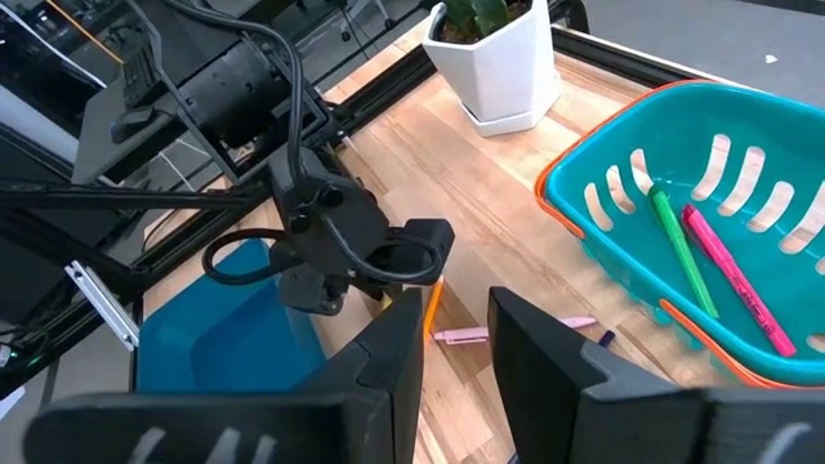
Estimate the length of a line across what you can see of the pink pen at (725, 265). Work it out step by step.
Real span ~ 13.3 cm
Opposite edges: (683, 209), (793, 353)
Apparent span = sqrt((793 - 683)**2 + (353 - 209)**2) = 181 px
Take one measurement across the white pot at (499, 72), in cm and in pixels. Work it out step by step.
Real span ~ 12.9 cm
Opposite edges: (441, 73), (552, 55)
Apparent span = sqrt((552 - 441)**2 + (73 - 55)**2) = 112 px
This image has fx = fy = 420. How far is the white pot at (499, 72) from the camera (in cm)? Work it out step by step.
Depth = focal length * real span / apparent span = 420 * 12.9 / 112 = 48.4 cm
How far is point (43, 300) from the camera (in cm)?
256.5
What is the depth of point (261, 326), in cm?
52.3
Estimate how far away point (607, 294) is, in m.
0.36
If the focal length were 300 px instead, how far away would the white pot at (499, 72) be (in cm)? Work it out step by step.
Depth = focal length * real span / apparent span = 300 * 12.9 / 112 = 34.6 cm
